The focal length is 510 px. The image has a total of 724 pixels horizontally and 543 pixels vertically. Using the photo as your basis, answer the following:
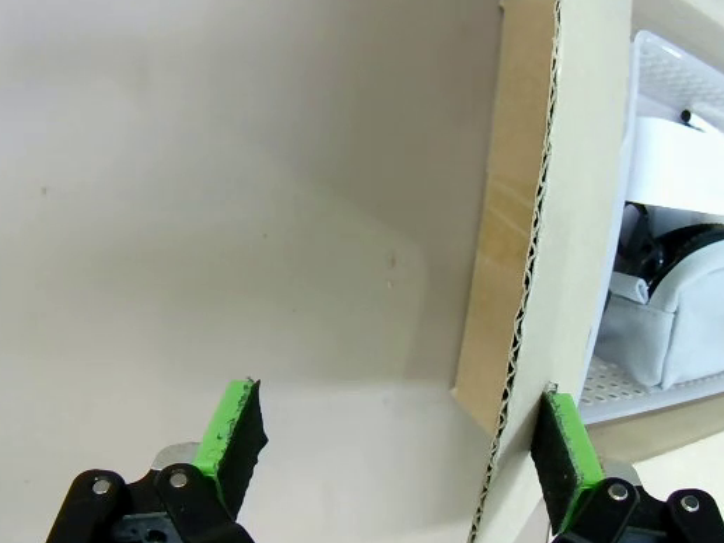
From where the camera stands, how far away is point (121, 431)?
10.40 inches

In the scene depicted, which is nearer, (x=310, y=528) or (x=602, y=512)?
(x=602, y=512)

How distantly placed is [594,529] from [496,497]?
0.223 feet

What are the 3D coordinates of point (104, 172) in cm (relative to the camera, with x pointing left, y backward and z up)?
(12.9, -22.9, 5.0)

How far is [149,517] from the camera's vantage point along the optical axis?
3.76 inches

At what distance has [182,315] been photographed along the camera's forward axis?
0.853ft

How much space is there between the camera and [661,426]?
0.28 metres

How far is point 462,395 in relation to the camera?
0.32 meters

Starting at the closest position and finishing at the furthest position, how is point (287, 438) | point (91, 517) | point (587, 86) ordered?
point (91, 517) < point (587, 86) < point (287, 438)

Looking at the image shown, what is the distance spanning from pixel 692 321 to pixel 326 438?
0.791 feet

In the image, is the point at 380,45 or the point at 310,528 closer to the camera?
the point at 380,45

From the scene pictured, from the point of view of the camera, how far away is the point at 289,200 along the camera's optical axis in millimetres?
262

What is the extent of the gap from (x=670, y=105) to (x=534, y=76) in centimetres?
14.0

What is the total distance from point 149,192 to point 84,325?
0.08 meters

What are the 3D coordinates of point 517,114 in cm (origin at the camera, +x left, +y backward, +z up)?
(-8.7, -26.5, 8.8)

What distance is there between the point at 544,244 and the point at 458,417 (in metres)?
0.23

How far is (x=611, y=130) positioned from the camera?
0.15 metres

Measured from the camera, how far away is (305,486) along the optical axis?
1.020 ft

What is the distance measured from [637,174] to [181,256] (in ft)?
0.83

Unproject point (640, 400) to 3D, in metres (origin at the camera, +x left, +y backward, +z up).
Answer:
(-0.179, -0.286, -0.083)

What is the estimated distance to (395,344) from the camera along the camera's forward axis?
0.995ft

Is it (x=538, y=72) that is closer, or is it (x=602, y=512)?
(x=602, y=512)

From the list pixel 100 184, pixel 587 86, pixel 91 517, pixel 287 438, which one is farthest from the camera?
pixel 287 438
